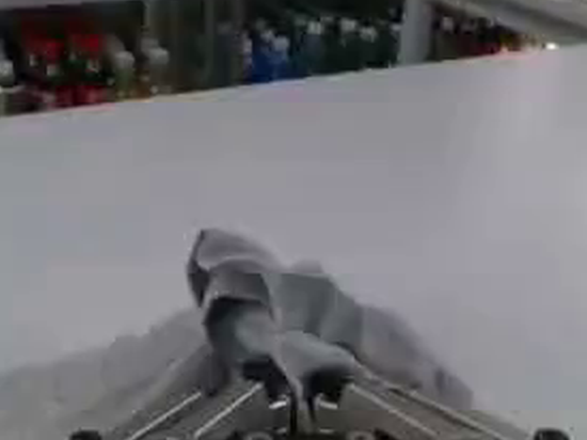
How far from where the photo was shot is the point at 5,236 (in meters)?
0.389

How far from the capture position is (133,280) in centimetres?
36.2

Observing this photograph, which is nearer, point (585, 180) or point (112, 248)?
point (112, 248)

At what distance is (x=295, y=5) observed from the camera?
5.299 feet

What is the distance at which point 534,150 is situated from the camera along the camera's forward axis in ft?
1.777

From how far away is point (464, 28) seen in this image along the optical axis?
65.78 inches

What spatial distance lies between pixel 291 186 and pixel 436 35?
1.279 m

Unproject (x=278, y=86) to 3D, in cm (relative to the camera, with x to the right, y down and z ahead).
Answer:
(-1.4, -11.7, 61.6)

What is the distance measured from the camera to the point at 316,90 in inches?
24.32

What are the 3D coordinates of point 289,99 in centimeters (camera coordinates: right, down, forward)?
(-0.5, -10.2, 59.4)

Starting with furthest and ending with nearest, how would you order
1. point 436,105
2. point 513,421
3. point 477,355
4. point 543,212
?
point 436,105 → point 543,212 → point 477,355 → point 513,421

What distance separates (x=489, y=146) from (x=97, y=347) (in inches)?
13.67

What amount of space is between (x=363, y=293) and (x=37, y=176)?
228 mm

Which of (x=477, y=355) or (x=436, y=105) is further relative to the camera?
(x=436, y=105)

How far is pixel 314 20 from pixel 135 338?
131.3cm

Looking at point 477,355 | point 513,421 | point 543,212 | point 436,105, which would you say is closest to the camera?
point 513,421

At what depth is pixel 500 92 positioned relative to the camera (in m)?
0.646

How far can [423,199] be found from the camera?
46.2 centimetres

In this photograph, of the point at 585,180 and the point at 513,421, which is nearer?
the point at 513,421

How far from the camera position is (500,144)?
548 mm

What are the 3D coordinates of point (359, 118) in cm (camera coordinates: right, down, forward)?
(5.2, -8.2, 56.8)

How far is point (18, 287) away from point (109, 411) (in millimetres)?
112

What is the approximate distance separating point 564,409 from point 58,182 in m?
0.316
